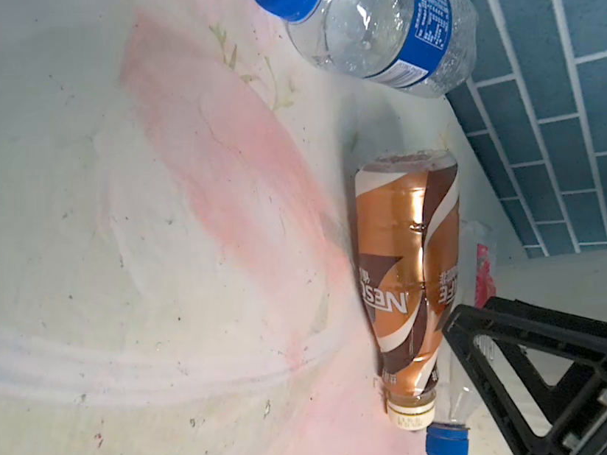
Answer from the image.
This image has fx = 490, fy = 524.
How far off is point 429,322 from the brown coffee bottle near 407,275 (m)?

0.03

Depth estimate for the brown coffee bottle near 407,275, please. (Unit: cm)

27

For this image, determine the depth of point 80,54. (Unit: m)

0.19

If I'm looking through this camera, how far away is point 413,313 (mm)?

276

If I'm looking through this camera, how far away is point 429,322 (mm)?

283

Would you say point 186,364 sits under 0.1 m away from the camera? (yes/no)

no

